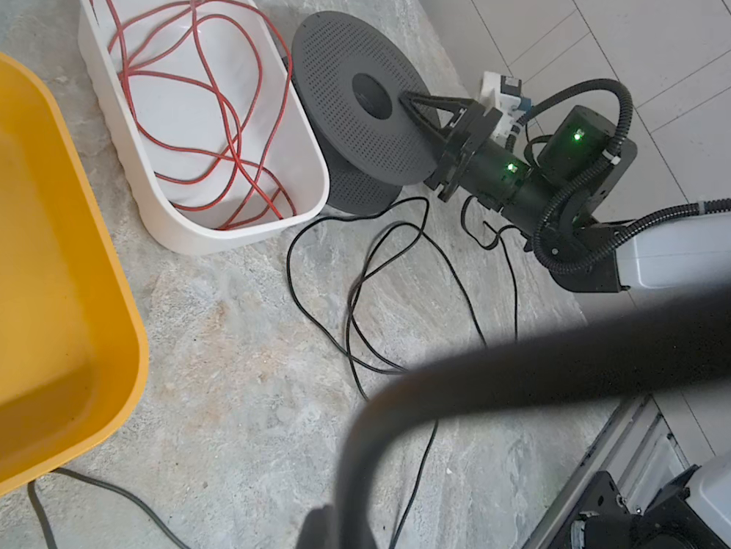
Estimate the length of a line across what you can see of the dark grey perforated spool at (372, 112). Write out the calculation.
Physical size ≈ 19.5 cm
Edge pixels: (321, 12), (409, 184)
Size in pixels = √((409 − 321)² + (184 − 12)²) = 193 px
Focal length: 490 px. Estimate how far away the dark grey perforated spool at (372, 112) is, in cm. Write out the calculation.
Depth = focal length × physical size ÷ size in pixels = 490 × 19.5 ÷ 193 = 49.5 cm
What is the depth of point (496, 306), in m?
0.618
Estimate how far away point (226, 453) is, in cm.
36.4
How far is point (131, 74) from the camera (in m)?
0.430
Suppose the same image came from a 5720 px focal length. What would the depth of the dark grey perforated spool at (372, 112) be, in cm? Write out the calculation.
Depth = focal length × physical size ÷ size in pixels = 5720 × 19.5 ÷ 193 = 577.9 cm
